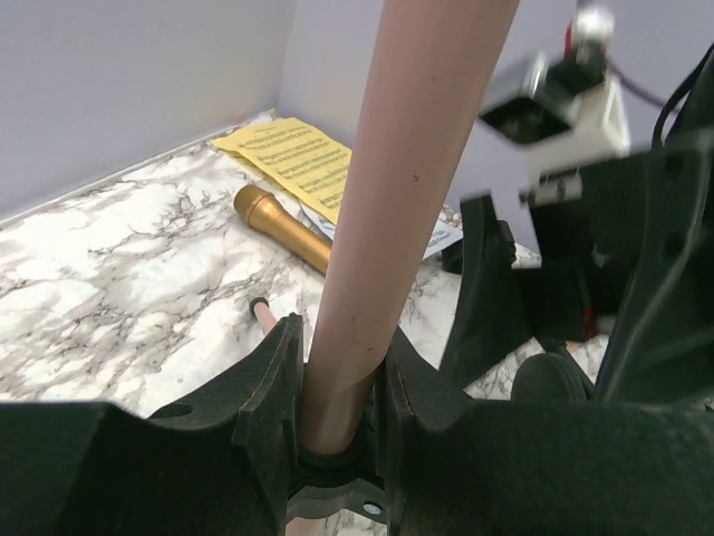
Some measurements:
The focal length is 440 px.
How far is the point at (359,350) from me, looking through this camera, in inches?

Roughly 4.0 in.

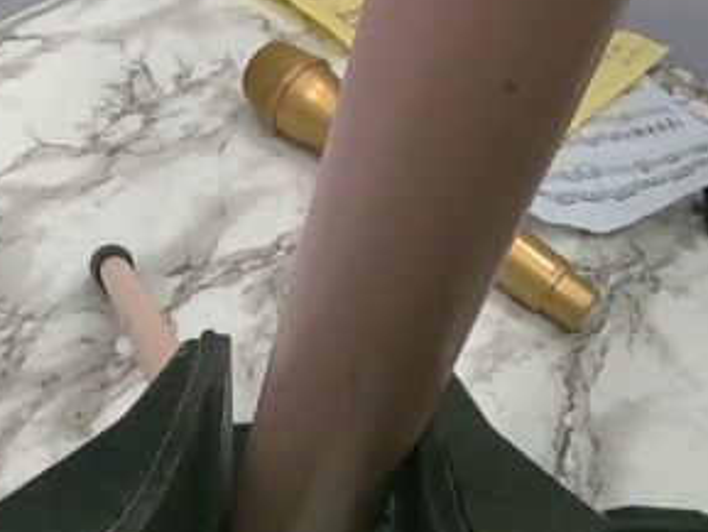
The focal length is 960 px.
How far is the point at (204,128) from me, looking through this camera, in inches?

Roughly 21.6 in.

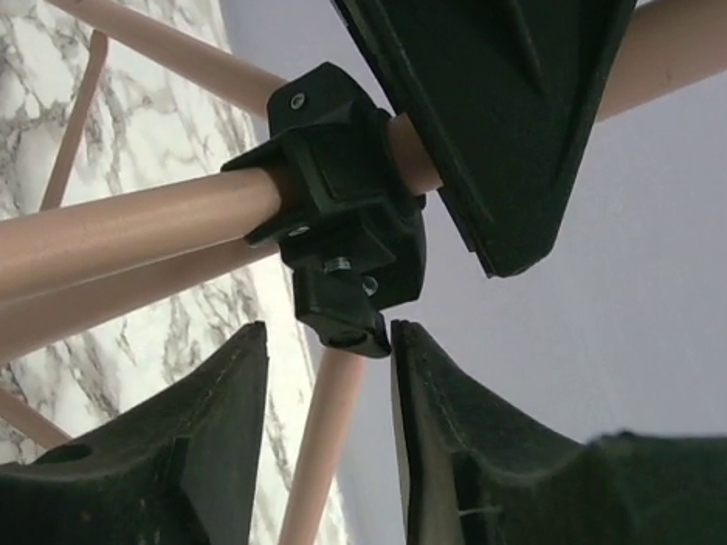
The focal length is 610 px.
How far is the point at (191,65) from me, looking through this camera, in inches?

Roughly 7.5 in.

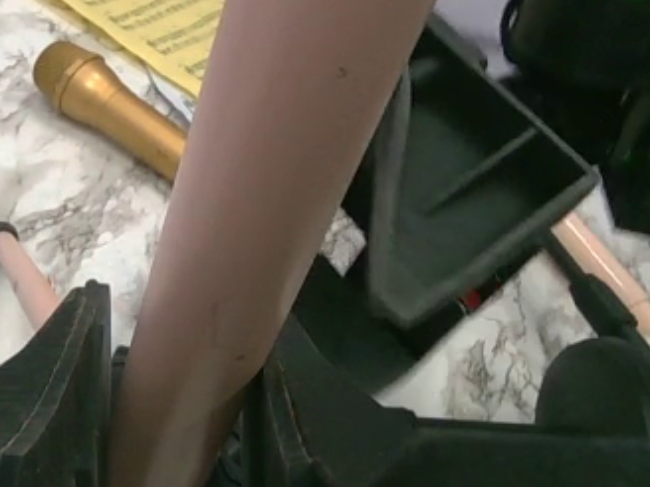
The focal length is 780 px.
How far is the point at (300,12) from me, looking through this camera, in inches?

Roughly 2.9 in.

